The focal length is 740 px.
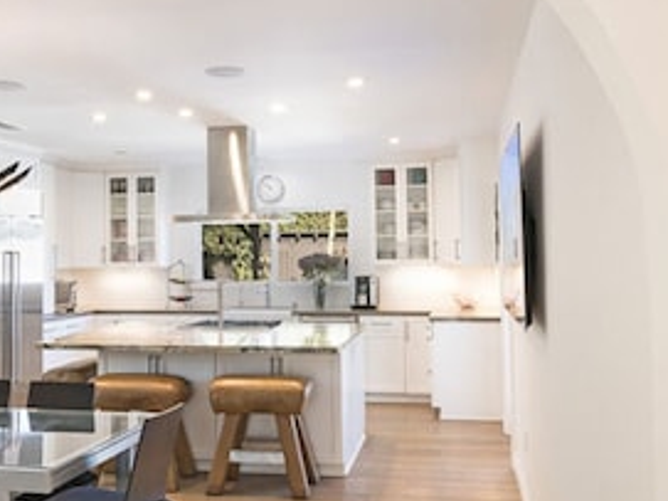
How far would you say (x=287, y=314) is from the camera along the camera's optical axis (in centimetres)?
830

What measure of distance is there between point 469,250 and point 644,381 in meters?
5.98

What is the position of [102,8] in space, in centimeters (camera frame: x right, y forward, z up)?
(-102, 316, 106)

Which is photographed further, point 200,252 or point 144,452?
point 200,252

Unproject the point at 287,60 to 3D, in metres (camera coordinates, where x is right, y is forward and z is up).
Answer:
(-0.27, 4.05, 1.05)

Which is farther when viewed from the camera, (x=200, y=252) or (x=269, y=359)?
(x=200, y=252)

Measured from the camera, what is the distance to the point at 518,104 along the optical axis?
4172 mm

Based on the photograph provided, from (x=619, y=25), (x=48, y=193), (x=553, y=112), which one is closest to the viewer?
(x=619, y=25)

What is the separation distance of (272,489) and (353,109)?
2.74 meters

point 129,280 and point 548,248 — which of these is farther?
point 129,280

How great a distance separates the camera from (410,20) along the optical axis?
11.2 feet

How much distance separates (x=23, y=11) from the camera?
10.4ft

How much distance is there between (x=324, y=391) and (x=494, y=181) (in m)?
2.92

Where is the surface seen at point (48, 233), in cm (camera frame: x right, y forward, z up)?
(-312, 790, 20)

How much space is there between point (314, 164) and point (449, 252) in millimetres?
1873

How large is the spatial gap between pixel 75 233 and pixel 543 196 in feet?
22.3

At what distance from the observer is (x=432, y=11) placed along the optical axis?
3.28 m

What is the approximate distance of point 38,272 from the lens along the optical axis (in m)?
7.36

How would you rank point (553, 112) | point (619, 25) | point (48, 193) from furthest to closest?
point (48, 193)
point (553, 112)
point (619, 25)

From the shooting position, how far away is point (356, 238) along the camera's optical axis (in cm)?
833

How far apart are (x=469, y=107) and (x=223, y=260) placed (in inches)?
157

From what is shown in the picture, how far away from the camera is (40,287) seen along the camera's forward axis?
737 centimetres

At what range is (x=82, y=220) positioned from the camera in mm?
8583
